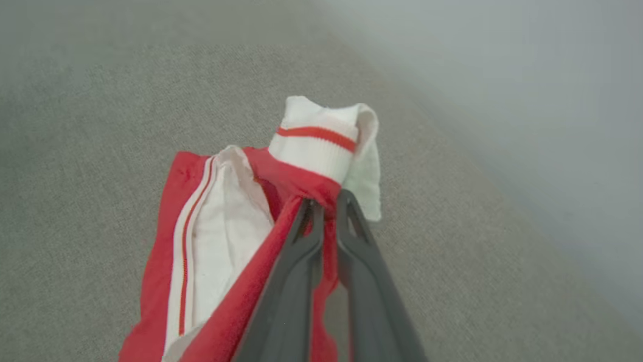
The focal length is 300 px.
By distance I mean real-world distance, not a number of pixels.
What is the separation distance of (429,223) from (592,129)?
27.9cm

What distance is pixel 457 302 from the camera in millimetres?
246

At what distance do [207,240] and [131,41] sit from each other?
10.92 inches

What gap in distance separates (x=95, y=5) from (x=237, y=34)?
181 millimetres

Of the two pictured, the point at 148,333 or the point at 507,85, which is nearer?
the point at 148,333

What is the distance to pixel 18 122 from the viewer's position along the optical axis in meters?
0.272

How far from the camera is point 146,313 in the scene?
0.203 meters

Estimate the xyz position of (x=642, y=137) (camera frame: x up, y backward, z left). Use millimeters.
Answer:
(52, -323, -378)

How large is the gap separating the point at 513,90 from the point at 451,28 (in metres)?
0.134

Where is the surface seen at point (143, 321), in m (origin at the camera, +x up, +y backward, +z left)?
(-0.097, -0.200, 0.122)

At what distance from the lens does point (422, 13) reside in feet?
1.565

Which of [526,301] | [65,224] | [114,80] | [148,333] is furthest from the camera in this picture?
[114,80]

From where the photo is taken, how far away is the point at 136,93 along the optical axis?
30.0 cm

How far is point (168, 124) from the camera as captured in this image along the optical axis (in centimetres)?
28.6

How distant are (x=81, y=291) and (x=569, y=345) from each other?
15.89 inches

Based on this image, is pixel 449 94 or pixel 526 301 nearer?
pixel 526 301

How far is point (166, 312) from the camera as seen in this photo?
7.70 inches

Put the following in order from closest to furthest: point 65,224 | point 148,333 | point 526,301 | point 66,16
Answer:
1. point 148,333
2. point 65,224
3. point 526,301
4. point 66,16

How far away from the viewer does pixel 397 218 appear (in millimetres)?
276

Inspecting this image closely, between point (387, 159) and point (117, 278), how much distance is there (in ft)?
0.851

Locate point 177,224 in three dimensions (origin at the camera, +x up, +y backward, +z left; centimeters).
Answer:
(-3.2, -21.7, 10.6)

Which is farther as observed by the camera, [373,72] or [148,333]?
[373,72]

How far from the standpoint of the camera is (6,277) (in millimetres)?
214
